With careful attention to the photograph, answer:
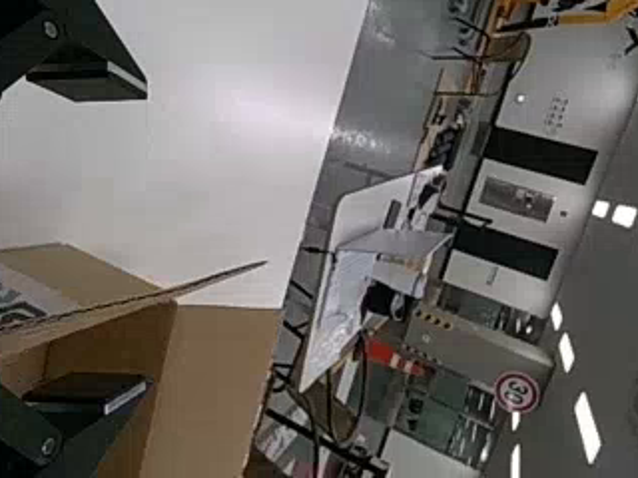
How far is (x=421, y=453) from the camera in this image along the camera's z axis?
11.033 metres

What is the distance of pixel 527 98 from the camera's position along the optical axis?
9.444 meters

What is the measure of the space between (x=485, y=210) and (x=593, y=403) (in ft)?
19.600

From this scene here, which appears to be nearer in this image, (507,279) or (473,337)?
(473,337)

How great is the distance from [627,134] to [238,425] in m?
10.630

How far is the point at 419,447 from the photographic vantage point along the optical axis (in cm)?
1122.0

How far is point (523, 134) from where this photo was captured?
9597mm

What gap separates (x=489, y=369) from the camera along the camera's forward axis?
780.7 cm

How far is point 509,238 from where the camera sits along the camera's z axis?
32.823 ft

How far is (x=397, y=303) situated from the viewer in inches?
63.42

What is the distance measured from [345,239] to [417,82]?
3.011 m

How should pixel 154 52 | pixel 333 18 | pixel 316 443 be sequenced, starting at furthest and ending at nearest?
pixel 316 443 > pixel 333 18 > pixel 154 52

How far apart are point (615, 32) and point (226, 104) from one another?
11061mm

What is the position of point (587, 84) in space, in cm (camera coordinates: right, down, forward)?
(577.9, -334.1, 888.0)

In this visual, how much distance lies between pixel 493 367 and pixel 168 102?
27.965 feet

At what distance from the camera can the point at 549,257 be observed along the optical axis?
965.0 centimetres

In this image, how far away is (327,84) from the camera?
558 millimetres

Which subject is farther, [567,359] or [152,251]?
[567,359]

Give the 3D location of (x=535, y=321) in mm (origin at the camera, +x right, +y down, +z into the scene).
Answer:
(5142, 1971, 9929)

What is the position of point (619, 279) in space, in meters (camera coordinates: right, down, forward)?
(4.108, 0.561, 5.627)

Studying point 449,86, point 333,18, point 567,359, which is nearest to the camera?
point 333,18

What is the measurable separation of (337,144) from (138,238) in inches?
98.55

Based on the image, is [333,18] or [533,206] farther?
[533,206]
